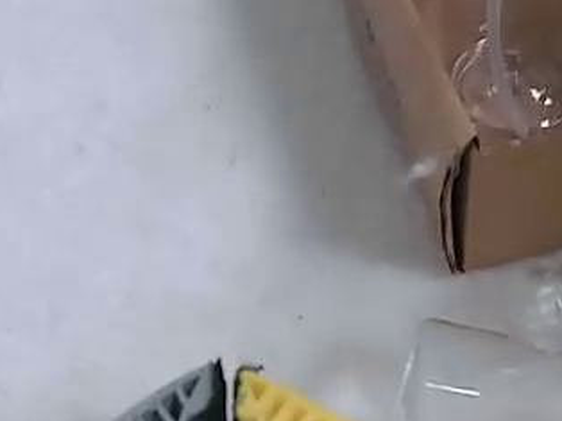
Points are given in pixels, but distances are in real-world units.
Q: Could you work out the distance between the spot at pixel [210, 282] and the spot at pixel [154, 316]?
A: Roughly 1.9 centimetres in a straight line.
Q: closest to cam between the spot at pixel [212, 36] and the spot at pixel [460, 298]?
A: I'd say the spot at pixel [460, 298].
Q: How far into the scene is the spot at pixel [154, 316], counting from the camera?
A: Somewhere near 23.8 centimetres.
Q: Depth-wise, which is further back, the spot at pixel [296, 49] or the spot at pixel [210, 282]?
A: The spot at pixel [296, 49] is farther.
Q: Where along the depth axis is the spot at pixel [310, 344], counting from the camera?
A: Its depth is about 22.8 centimetres.
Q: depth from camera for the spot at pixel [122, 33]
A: Looks like 31.2 centimetres.
